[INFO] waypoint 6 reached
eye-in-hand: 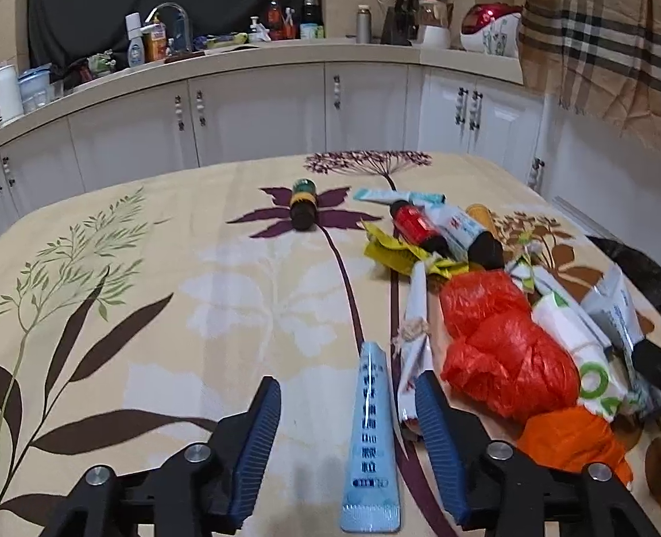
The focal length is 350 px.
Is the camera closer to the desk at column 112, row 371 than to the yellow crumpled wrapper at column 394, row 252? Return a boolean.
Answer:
True
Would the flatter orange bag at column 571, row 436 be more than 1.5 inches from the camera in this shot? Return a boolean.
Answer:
True
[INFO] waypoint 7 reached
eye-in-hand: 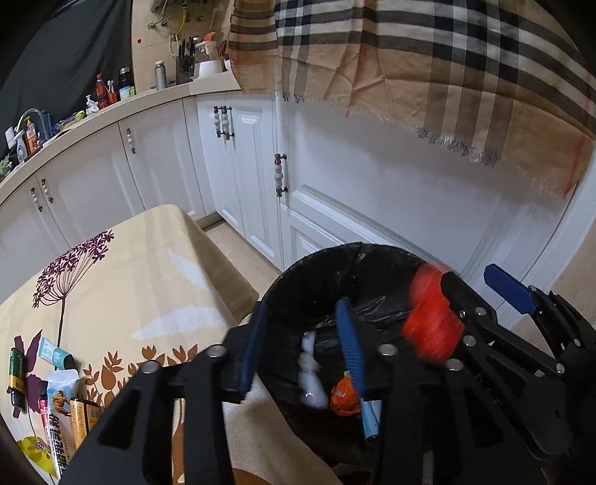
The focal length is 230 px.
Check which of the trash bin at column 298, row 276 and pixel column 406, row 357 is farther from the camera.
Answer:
The trash bin at column 298, row 276.
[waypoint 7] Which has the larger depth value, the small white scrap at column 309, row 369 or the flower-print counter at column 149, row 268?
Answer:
The small white scrap.
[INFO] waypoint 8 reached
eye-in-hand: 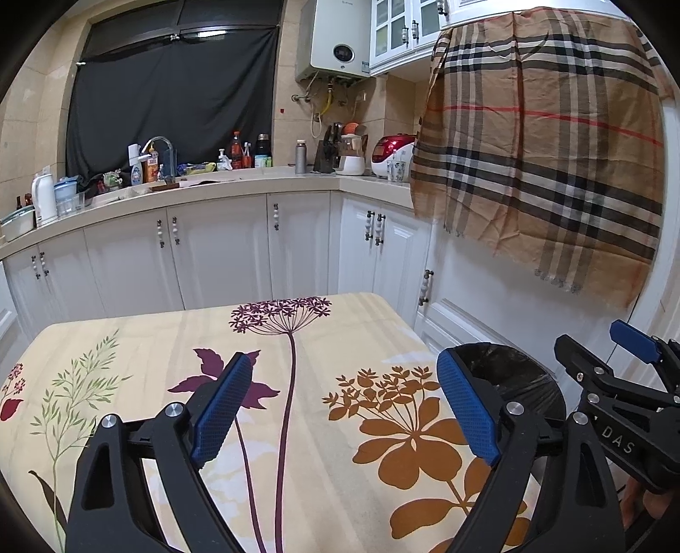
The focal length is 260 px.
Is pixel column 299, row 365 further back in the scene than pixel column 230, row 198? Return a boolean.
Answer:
False
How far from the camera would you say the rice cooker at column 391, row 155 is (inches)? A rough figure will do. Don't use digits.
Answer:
Forty-one inches.
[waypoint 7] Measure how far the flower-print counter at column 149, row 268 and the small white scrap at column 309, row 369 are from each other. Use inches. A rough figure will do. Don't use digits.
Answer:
Nine inches.
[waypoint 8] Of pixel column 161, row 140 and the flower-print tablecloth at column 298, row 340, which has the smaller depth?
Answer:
The flower-print tablecloth at column 298, row 340.
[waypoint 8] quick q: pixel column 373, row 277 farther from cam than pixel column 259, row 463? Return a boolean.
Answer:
True
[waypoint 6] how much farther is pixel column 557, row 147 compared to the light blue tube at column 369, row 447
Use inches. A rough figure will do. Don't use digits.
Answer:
Nineteen inches.
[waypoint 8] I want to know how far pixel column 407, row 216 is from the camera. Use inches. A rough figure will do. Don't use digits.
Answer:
Thirty-two inches.
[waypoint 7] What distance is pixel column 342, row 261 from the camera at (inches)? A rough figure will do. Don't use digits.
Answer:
Twelve inches.
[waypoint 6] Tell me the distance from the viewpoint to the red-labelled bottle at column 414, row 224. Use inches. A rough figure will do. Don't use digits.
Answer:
Ten inches.
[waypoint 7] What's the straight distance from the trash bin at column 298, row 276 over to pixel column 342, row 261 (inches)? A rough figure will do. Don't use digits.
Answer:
Three inches.
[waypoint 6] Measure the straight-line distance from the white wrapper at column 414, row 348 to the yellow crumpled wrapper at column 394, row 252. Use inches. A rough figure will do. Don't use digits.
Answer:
Three inches.
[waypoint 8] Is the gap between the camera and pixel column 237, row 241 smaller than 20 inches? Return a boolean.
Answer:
False
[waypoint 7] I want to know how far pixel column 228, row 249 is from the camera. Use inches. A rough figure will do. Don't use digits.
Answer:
Forty-one inches.
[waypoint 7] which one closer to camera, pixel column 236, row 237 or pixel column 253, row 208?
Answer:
Pixel column 253, row 208.
